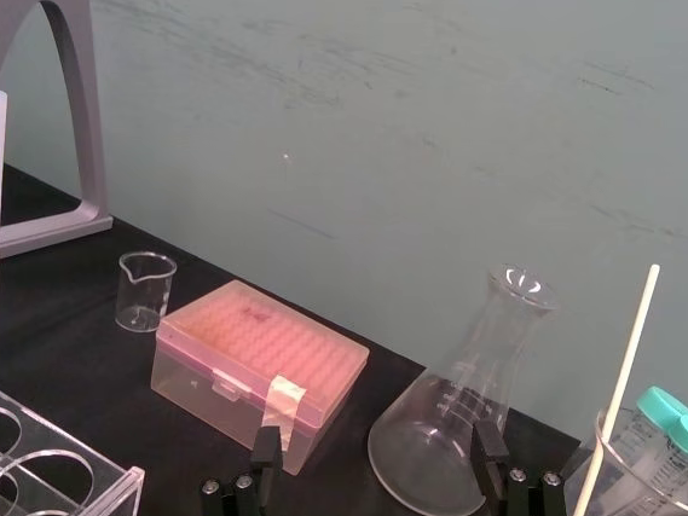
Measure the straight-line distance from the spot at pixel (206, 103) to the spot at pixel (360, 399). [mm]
roughly 536 millimeters

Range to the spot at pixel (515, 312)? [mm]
roughly 248 millimeters

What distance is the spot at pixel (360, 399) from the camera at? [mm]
roughly 364 millimeters

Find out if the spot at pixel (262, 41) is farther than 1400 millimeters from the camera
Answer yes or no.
no

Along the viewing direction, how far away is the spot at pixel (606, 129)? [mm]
roughly 558 millimeters

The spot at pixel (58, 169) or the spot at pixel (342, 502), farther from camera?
the spot at pixel (58, 169)

